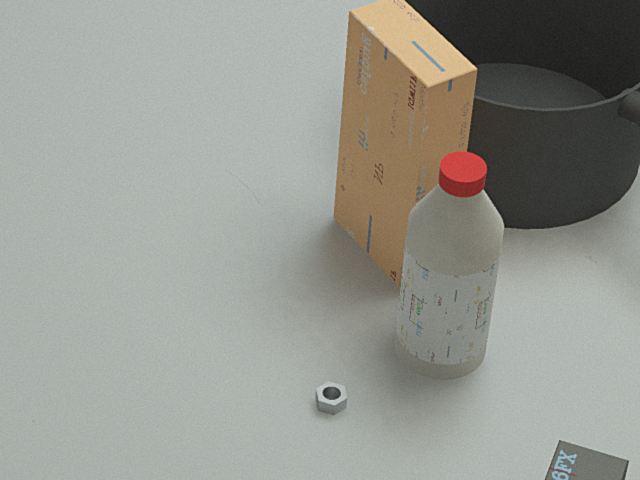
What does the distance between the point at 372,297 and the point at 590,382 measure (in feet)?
0.54

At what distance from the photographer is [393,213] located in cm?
150.4

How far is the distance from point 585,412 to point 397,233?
0.593 ft

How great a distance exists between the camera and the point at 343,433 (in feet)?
4.70

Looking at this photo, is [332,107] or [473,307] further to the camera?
[332,107]

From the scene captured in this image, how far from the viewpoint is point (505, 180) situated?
1.56 m

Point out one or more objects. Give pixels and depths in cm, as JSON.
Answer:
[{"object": "box", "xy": [396, 124], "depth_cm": 145.7}]

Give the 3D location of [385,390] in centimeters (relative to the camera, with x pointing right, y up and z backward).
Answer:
(4.4, -10.2, -146.4)

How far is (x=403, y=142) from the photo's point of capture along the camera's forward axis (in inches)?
57.36

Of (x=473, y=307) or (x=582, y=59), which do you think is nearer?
(x=473, y=307)

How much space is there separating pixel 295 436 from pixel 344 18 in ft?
1.50

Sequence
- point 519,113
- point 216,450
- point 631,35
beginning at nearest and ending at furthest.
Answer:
point 216,450 → point 519,113 → point 631,35

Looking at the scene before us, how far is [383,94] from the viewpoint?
145.8cm

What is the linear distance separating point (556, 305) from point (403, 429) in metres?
0.17

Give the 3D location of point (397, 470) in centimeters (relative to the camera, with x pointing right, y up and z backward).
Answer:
(5.1, -15.0, -141.2)

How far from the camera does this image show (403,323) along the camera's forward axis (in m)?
1.46

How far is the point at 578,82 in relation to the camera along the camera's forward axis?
171.3cm

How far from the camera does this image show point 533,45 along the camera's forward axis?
5.618ft
